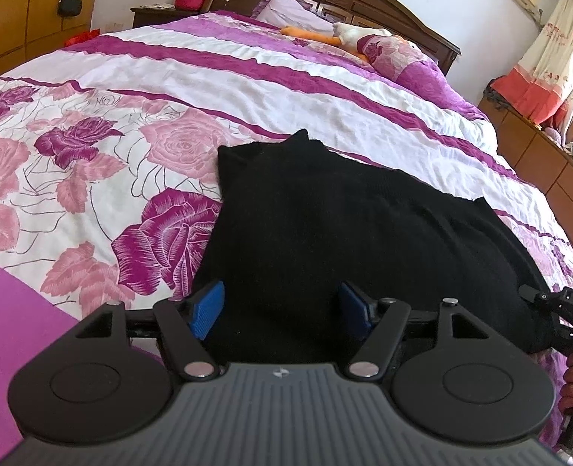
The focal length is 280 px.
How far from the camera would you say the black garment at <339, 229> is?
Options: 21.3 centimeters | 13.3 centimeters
21.3 centimeters
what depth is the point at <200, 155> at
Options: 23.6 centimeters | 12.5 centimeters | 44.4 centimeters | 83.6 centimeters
23.6 centimeters
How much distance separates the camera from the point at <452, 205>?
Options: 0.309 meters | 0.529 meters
0.309 meters
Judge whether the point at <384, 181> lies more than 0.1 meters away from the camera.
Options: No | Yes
Yes
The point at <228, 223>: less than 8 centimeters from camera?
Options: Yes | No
No
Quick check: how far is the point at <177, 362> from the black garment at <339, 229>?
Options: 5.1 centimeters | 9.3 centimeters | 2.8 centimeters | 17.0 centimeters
17.0 centimeters
